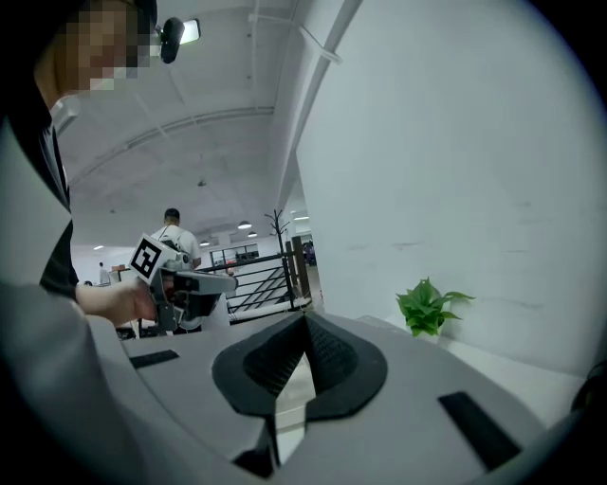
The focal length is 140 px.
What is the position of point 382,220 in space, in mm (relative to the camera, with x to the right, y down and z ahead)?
(311, -86, 531)

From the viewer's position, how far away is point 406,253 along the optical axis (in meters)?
0.44

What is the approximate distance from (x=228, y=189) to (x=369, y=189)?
4.64 meters

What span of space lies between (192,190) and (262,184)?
7.318 feet

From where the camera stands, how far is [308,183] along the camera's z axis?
49.98 inches

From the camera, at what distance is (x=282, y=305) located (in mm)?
2560

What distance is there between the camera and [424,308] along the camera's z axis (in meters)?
0.28

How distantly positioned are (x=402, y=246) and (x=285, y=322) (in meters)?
0.52

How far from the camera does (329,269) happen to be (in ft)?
3.79

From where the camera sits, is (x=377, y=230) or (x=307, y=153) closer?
(x=377, y=230)

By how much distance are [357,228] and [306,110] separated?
3.413ft

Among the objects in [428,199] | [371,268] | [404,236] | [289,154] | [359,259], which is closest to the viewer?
[428,199]

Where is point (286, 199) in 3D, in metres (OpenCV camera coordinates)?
(-0.405, -0.940, 3.100)

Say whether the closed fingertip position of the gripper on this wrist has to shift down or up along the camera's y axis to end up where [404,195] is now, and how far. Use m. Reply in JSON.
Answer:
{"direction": "up", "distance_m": 0.207}

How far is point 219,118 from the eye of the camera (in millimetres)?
1765

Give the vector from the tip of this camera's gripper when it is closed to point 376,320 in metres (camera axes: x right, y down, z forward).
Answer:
(0.228, 0.194, 0.281)

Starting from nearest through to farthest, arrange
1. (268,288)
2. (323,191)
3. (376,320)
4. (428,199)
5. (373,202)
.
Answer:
(428,199)
(376,320)
(373,202)
(323,191)
(268,288)

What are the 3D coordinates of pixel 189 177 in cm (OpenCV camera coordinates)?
(-306.4, -169.5, 299.4)

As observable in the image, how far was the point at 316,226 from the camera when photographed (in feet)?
4.22

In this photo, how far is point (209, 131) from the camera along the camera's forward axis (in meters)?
1.96

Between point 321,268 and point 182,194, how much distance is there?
15.867 feet

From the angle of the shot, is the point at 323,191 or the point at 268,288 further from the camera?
the point at 268,288

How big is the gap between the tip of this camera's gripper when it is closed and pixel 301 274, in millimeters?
2644

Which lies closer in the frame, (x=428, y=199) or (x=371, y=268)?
(x=428, y=199)

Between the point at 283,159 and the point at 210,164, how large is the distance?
2299 millimetres

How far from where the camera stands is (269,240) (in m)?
5.47

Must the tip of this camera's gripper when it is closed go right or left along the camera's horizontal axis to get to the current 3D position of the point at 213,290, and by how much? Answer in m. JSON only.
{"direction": "left", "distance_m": 0.148}
